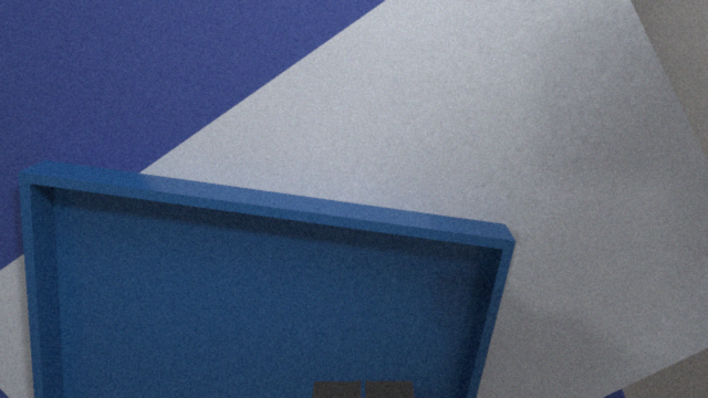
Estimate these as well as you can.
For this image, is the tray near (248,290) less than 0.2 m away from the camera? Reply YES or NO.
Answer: NO
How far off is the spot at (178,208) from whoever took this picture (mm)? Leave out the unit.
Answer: 308
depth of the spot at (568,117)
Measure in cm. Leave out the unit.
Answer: 28.7
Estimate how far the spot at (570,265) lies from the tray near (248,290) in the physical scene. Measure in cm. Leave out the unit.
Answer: 19.2
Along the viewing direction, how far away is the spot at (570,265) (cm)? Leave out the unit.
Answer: 31.5
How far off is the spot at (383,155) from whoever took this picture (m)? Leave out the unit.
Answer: 0.297
